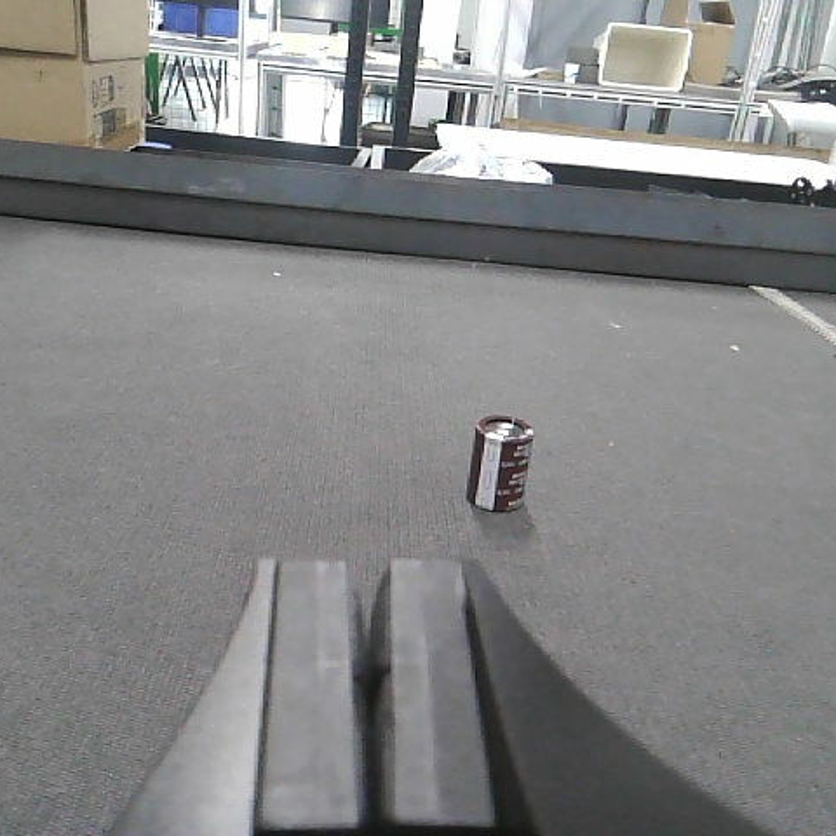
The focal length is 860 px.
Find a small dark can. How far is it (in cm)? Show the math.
Position in the image: (502, 465)
Opposite edges: (493, 510), (506, 417)
Size in pixels = √((506 − 493)² + (510 − 417)²) = 94 px
Real size ≈ 4.8 cm
Depth = focal length × real size ÷ size in pixels = 860 × 4.8 ÷ 94 = 43.9 cm
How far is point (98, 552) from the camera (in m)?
0.39
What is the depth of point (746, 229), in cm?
88.8
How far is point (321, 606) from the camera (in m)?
0.10
